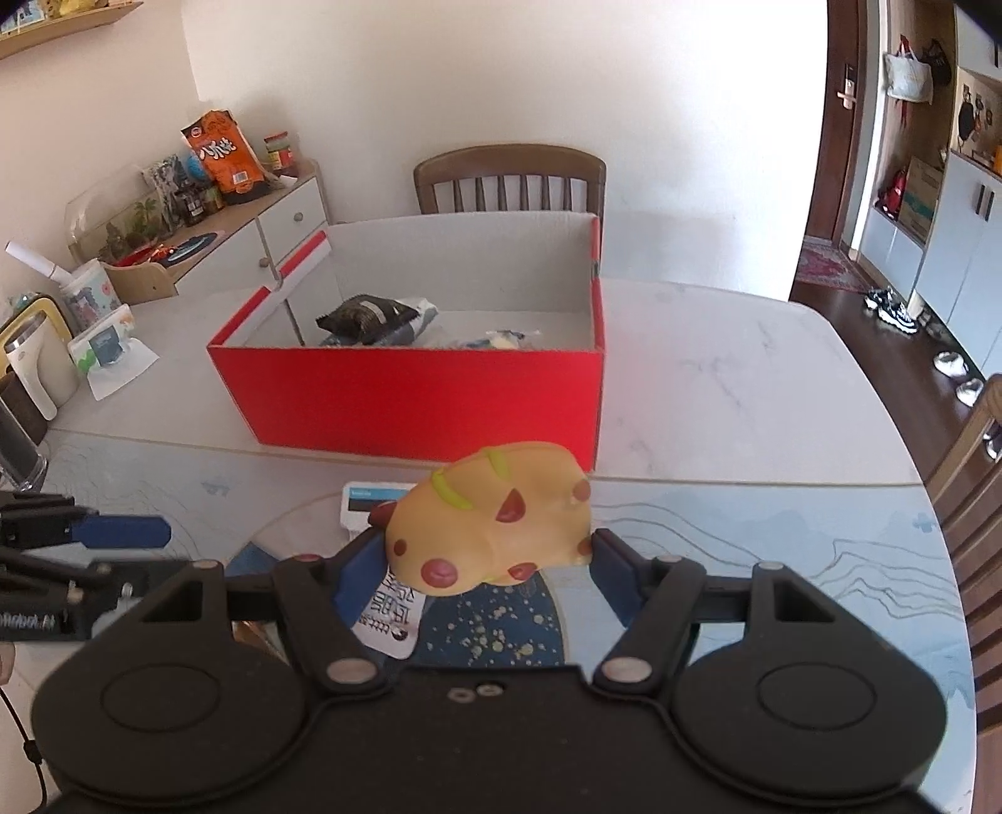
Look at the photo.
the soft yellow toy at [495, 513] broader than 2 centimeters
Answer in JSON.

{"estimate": true}

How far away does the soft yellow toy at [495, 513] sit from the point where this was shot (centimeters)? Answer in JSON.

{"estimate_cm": 12.7}

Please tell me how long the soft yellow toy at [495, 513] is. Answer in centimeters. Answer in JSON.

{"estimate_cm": 6.0}

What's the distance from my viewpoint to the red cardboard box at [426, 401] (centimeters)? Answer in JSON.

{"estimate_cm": 29.5}

